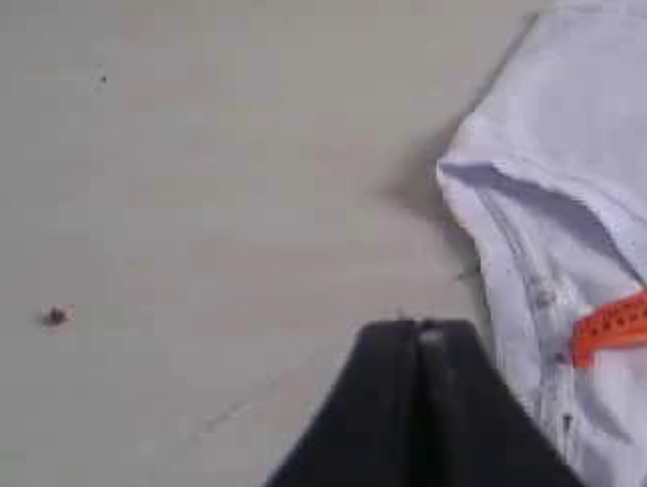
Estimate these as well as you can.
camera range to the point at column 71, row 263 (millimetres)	419
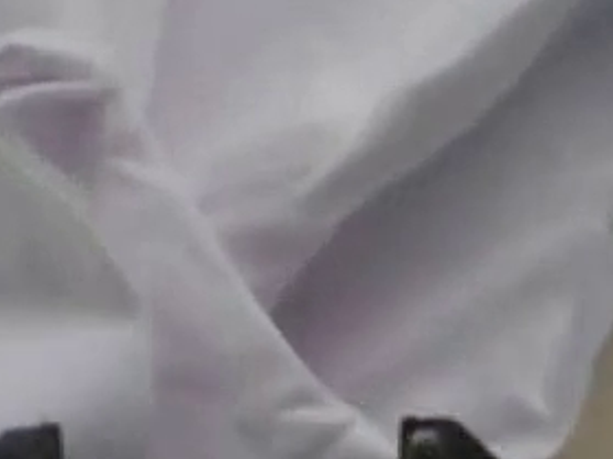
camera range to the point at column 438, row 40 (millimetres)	150
